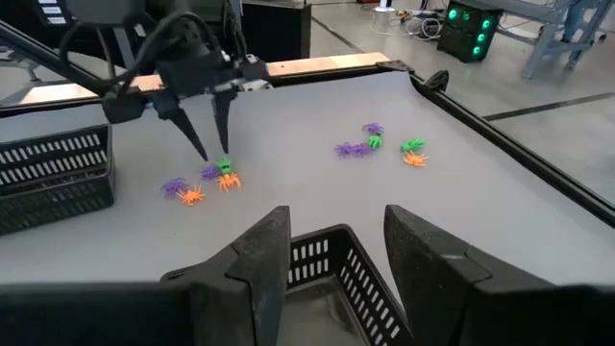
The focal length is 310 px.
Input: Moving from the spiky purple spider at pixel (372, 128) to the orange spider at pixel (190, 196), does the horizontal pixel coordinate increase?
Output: No
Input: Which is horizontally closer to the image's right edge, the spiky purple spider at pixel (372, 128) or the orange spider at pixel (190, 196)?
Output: The spiky purple spider
